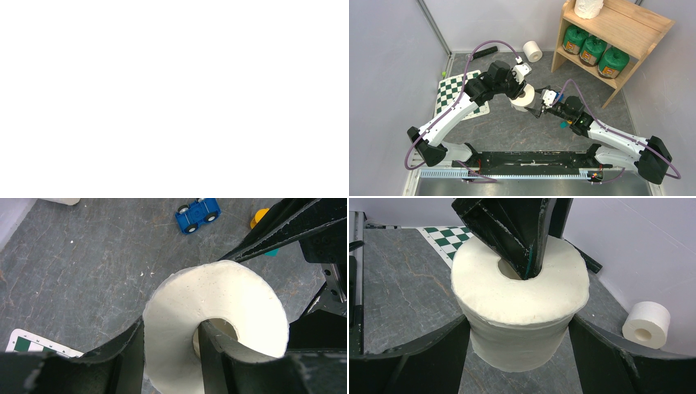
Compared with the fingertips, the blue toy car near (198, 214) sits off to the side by 5.2 cm right.
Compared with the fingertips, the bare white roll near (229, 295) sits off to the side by 3.9 cm right.
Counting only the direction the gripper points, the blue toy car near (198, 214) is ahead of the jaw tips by 31.3 cm.
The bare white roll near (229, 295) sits 12.5 cm from the camera.
